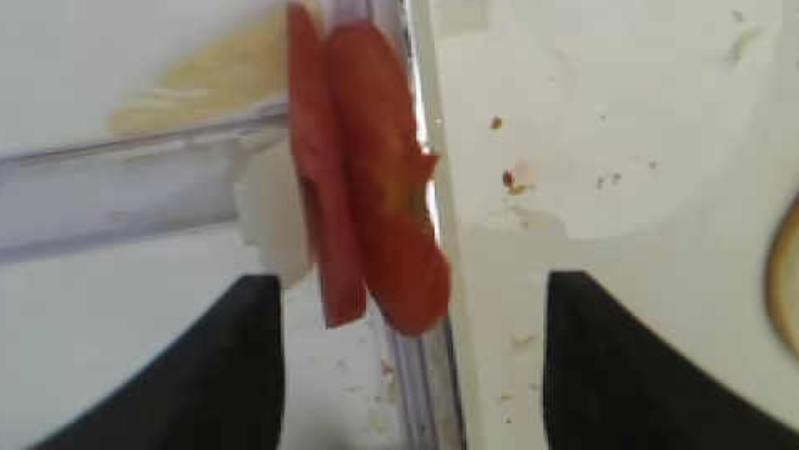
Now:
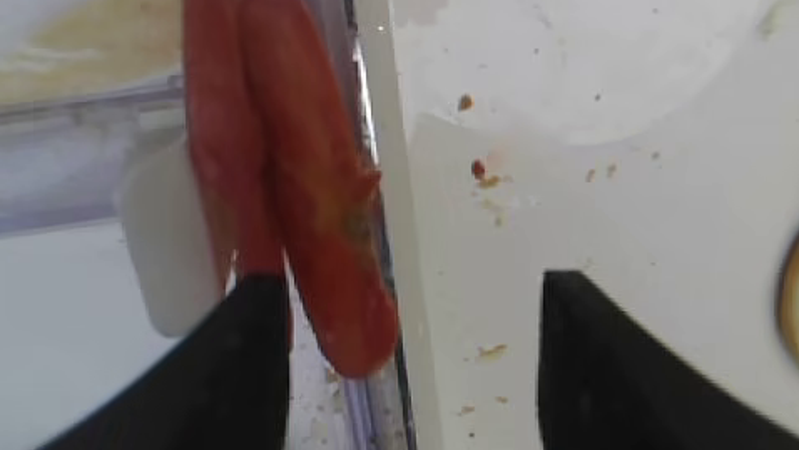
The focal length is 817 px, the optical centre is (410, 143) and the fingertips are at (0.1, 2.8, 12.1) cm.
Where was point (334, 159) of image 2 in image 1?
[403, 149]
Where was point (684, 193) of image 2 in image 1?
[679, 196]
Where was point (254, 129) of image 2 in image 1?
[337, 137]
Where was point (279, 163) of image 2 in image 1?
[354, 164]
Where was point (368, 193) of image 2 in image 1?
[430, 171]
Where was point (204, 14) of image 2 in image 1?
[302, 46]
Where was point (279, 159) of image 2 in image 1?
[354, 161]
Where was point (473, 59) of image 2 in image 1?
[503, 87]
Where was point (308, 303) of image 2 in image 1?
[373, 281]
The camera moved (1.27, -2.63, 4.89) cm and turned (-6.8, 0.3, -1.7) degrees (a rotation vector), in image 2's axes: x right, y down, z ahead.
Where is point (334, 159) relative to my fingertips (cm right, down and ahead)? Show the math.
Same point in image 1: (403, 149)
Lens distortion: small
With the camera's turn undone = (403, 149) rotated by (6.8, -0.3, 1.7) degrees = (400, 51)
Shift in y = 51 - 159 = -108 px
Pixels from centre = 51 - 143 = -92 px
Depth = (focal length * move down - pixels from centre * move ahead) / shift = (817 * (-2.63) - (-92) * 4.89) / (-108) = (-2148.71 - (-449.88)) / (-108) = -1698.83 / (-108) = 15.7 cm
Right of the camera = (x - centre x) * depth / focal length = (334 - 410) * 15.7 / 817 = -1.5 cm
Down from the camera = (y - centre y) * depth / focal length = (159 - 143) * 15.7 / 817 = 0.3 cm
From the fingertips = (right, down, depth) - fingertips = (-1.5, 0.3, 15.7) - (0.1, 2.8, 12.1) = (-1.6, -2.5, 3.6) cm
Would the fingertips close on that exact spot? no
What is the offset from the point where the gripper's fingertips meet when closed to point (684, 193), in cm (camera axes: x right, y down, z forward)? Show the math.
Same point in image 1: (679, 196)
Lens distortion: small
With the camera's turn undone = (679, 196) rotated by (6.8, -0.3, 1.7) degrees = (674, 107)
Shift in y = 107 - 193 = -86 px
Pixels from centre = 107 - 143 = -36 px
Depth = (focal length * move down - pixels from centre * move ahead) / shift = (817 * (-2.63) - (-36) * 4.89) / (-86) = (-2148.71 - (-176.04)) / (-86) = -1972.67 / (-86) = 22.9 cm
Right of the camera = (x - centre x) * depth / focal length = (684 - 410) * 22.9 / 817 = 7.7 cm
Down from the camera = (y - centre y) * depth / focal length = (193 - 143) * 22.9 / 817 = 1.4 cm
From the fingertips = (right, down, depth) - fingertips = (7.7, 1.4, 22.9) - (0.1, 2.8, 12.1) = (7.6, -1.4, 10.8) cm
Would the fingertips close on that exact spot? no
